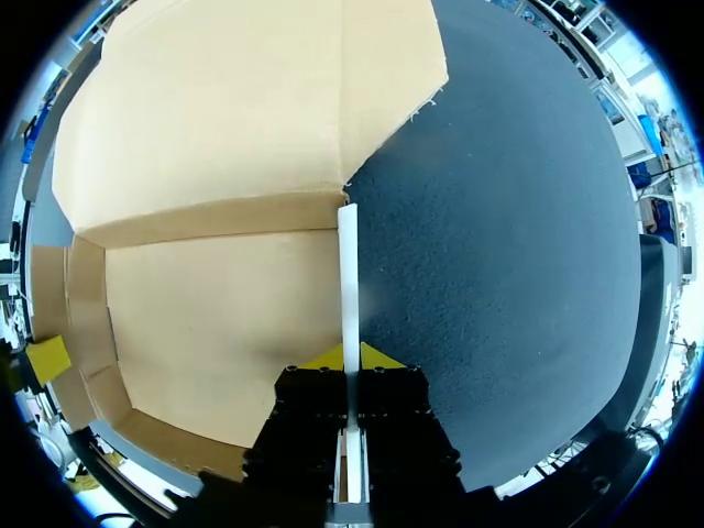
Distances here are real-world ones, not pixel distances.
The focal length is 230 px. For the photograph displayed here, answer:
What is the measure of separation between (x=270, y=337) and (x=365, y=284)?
55mm

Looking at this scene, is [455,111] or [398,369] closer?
[398,369]

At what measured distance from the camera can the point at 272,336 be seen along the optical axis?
10.8 cm

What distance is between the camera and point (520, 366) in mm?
115

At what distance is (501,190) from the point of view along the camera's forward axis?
117 millimetres

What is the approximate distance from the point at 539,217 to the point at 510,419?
0.15 m

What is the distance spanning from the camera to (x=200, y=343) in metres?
0.10

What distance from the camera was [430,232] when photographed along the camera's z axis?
114 millimetres

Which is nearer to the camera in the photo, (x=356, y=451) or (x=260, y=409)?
(x=356, y=451)

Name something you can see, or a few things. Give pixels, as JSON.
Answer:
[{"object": "lid", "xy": [242, 98]}]

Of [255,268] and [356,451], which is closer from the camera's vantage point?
[356,451]

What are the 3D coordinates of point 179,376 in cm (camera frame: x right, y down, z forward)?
(-10.8, 6.9, 10.0)

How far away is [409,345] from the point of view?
4.39 inches

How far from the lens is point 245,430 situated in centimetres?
10.2

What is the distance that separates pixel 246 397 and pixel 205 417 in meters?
0.04

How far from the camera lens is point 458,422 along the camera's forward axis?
112mm

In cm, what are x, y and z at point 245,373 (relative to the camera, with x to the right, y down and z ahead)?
(-5.8, 5.8, 10.4)

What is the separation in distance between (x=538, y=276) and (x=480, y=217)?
6.1cm
